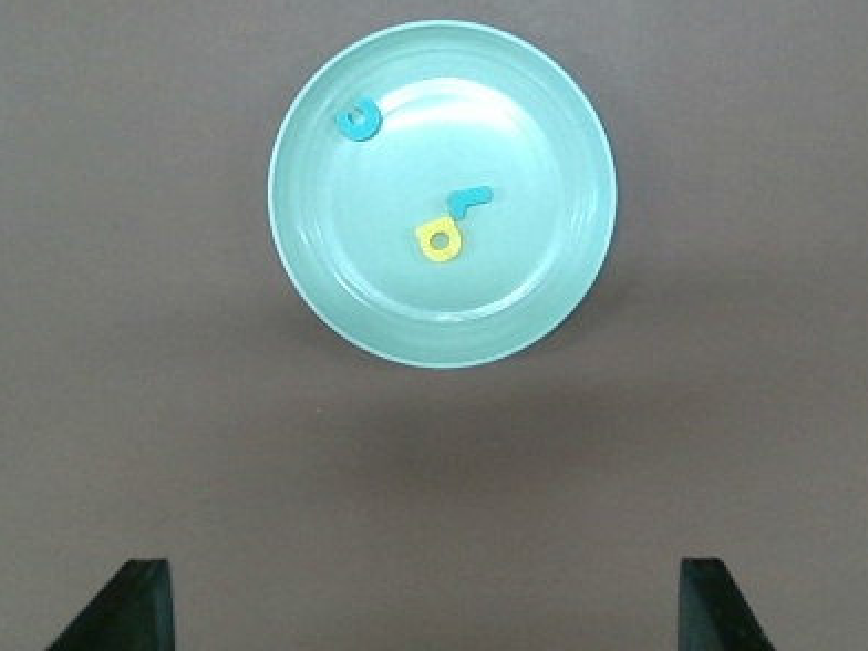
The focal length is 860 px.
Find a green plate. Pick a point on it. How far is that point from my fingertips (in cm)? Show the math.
Where the fingertips would meet: at (429, 577), depth ~ 16.4 cm
Green plate: at (443, 198), depth ~ 50.7 cm
Forward = object depth - fingertip depth = 50.7 - 16.4 = 34.3 cm
Right of the fingertips ~ -1.3 cm
Down from the fingertips ~ -9.5 cm
Total distance = sqrt(forward**2 + right**2 + down**2) = sqrt(34.3**2 + (-1.3)**2 + (-9.5)**2) = 35.6 cm
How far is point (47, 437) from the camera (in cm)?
53.4
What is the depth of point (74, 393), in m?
0.530
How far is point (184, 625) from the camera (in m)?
0.549
